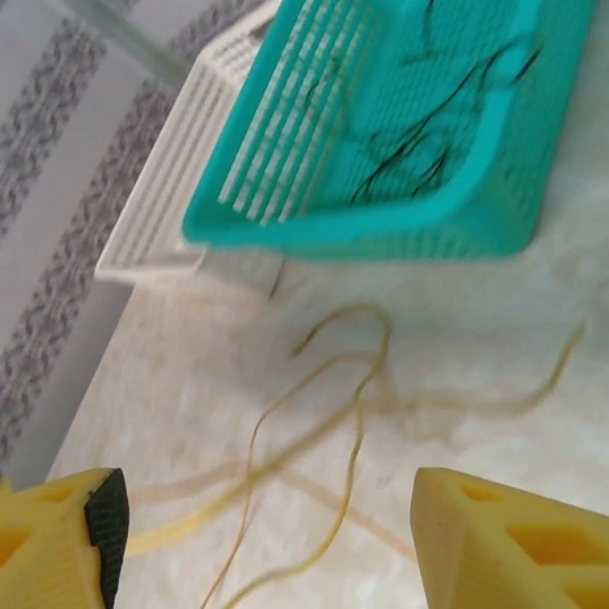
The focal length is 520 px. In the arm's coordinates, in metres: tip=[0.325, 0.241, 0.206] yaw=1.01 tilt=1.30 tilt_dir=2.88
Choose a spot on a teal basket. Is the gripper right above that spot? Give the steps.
Teal basket: at (393, 127)
Where the gripper would land: right of the image
Offset right in the image ≈ -0.028 m
Offset up in the image ≈ 0.355 m
Image right, in the arm's axes = (cos(yaw), sin(yaw)) = (cos(1.01), sin(1.01)) = (0.532, 0.847)
Image up, in the arm's axes = (-sin(yaw), cos(yaw)) = (-0.847, 0.532)
Move = offset right * image right + offset up * image up = -0.028 * (0.532, 0.847) + 0.355 * (-0.847, 0.532) = (-0.316, 0.165) m
Target = tip + move = (0.325, 0.241) + (-0.316, 0.165) = (0.009, 0.406) m
Distance to move = sqrt((-0.316)^2 + 0.165^2) = 0.356 m
Lined up (within 0.02 m)? 0.356 >= 0.02, so no
